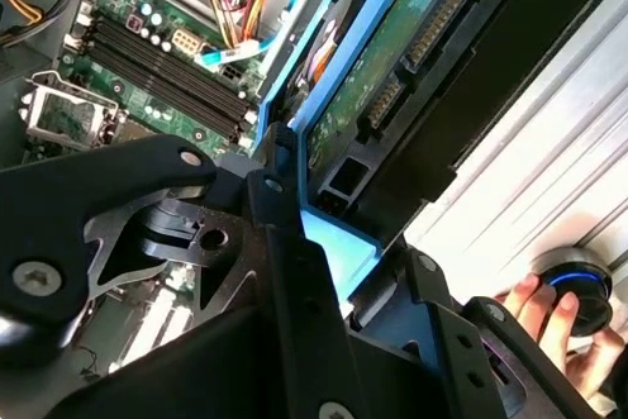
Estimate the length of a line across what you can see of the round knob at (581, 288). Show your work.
Physical span: about 7.6 cm
Endpoints: (558, 247), (604, 328)
Span in pixels = sqrt((604 - 558)^2 + (328 - 247)^2) = 93 px
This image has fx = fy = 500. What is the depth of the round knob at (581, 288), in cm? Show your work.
Distance from the camera = focal length * physical span / span in pixels = 500 * 7.6 / 93 = 40.9 cm
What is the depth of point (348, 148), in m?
0.12
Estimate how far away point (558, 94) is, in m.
0.38
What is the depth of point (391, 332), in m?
0.11
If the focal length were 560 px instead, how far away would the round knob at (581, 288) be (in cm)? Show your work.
Distance from the camera = focal length * physical span / span in pixels = 560 * 7.6 / 93 = 45.8 cm
